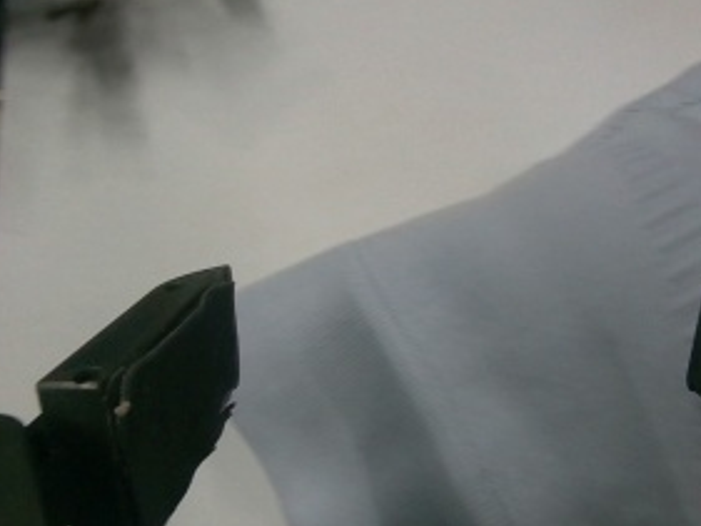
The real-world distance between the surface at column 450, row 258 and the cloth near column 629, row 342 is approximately 2.3 in.
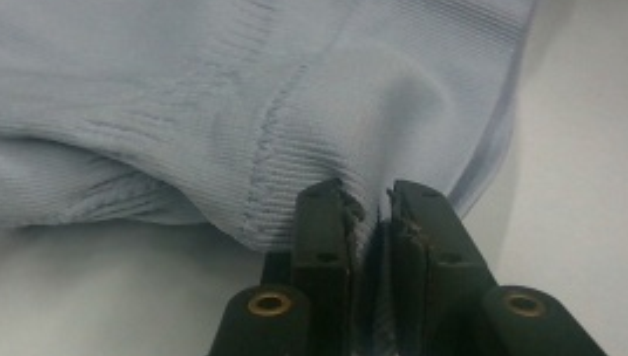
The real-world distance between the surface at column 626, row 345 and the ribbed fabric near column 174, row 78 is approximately 5.6 in.
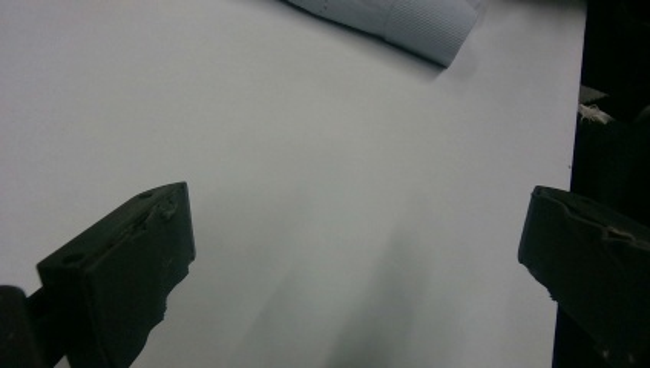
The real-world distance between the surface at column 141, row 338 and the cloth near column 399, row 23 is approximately 9.6 in.
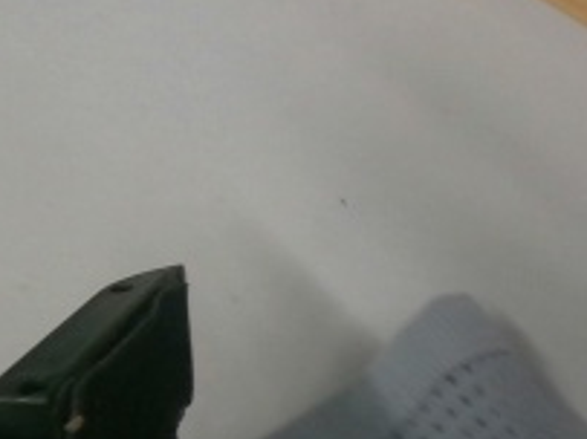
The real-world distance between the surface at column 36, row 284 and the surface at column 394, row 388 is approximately 3.7 in.
